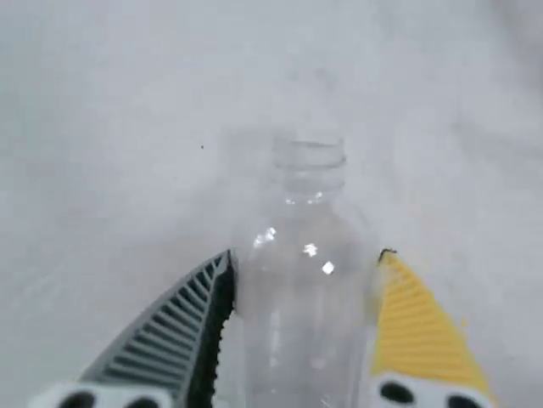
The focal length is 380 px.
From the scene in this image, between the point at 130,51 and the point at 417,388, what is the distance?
11.8 centimetres

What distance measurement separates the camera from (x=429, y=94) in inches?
4.38

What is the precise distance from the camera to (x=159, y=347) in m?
0.089

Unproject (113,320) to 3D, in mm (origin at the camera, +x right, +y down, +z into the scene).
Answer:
(-65, 47, 158)

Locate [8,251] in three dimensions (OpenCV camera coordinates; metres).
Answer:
(-0.104, 0.018, 0.152)

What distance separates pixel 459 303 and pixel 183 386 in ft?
0.332

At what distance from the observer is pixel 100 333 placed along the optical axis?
161 mm

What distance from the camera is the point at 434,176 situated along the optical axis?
0.120 metres

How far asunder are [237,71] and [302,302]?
0.078 meters

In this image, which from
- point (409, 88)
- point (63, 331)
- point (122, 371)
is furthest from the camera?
point (63, 331)

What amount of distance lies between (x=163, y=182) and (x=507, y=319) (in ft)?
0.428

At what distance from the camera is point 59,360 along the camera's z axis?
17.0 cm

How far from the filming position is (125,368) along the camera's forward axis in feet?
0.277

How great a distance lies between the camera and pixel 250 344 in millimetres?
142

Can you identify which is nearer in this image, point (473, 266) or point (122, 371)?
point (122, 371)

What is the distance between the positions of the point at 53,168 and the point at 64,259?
0.121ft

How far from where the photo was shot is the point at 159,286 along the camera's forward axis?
0.148m

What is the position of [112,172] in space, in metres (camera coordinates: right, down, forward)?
(-0.055, -0.011, 0.133)

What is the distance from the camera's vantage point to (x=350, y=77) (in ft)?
0.368

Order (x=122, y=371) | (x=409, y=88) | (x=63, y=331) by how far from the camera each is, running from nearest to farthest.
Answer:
(x=122, y=371) → (x=409, y=88) → (x=63, y=331)

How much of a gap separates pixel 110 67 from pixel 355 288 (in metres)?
0.107

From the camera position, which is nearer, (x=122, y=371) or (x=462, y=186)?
(x=122, y=371)
